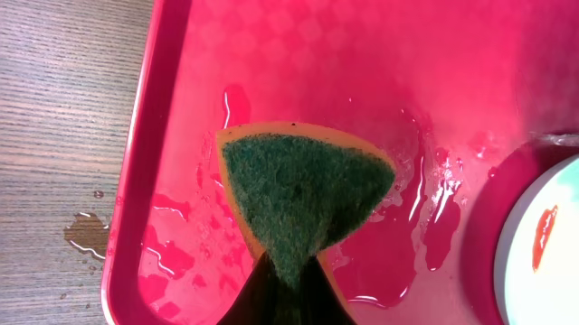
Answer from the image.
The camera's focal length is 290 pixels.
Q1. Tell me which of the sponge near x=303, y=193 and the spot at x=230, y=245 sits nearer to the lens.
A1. sponge near x=303, y=193

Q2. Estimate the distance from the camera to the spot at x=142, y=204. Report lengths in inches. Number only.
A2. 6.2

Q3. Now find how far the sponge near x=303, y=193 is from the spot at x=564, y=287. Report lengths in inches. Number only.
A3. 10.3

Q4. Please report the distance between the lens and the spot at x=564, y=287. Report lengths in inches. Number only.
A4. 8.7

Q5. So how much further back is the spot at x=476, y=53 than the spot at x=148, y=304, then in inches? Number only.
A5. 1.0

